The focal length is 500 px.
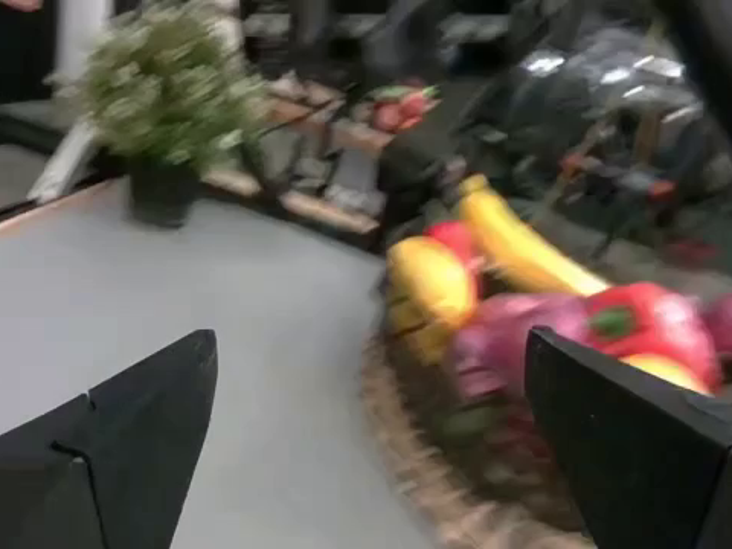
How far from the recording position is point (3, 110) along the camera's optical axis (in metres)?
0.60

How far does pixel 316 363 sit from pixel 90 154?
1.222 feet

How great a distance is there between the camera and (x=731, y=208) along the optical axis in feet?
13.53

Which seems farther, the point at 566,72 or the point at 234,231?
the point at 566,72

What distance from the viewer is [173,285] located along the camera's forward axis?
0.42m

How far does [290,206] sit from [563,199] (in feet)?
12.34

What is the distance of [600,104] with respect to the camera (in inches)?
148.50

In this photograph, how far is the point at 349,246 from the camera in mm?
632

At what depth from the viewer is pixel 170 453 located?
0.265ft

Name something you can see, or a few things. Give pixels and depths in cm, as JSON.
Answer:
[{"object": "red pepper", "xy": [650, 319], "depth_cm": 33.5}]

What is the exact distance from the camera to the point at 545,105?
381.3cm

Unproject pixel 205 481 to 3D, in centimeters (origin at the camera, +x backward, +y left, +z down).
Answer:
(-26.4, 8.7, 11.2)

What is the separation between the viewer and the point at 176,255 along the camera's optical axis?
47.6cm

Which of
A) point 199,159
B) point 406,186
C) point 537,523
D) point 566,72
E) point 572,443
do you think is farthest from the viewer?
point 566,72

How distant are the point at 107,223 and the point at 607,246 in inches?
165.94

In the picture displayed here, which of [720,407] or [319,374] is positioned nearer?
[720,407]

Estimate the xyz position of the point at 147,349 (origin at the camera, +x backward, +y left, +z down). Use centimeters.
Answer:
(-34.1, 15.4, 5.3)

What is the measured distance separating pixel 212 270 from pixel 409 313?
0.714ft
